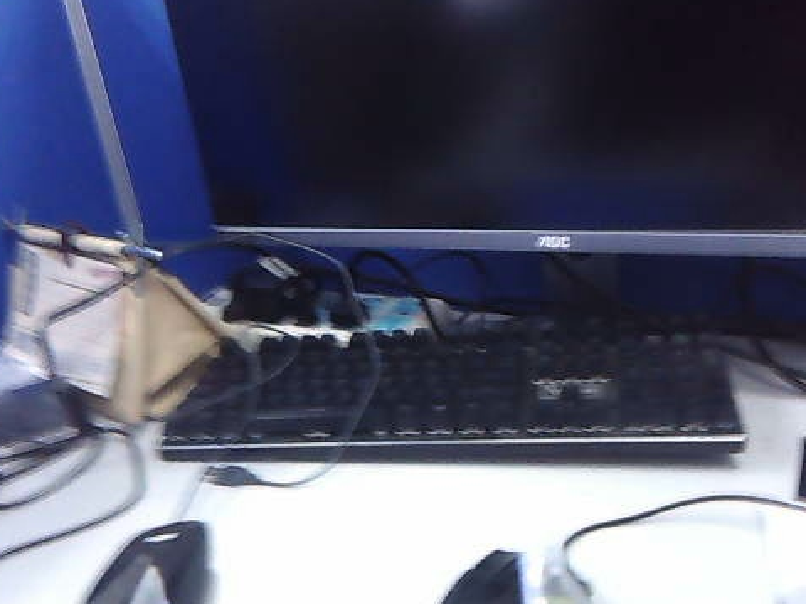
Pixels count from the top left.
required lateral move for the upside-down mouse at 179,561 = left
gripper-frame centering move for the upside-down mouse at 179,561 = left: 5 inches / down: 11 inches
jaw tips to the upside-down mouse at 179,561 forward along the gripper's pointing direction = 9 inches
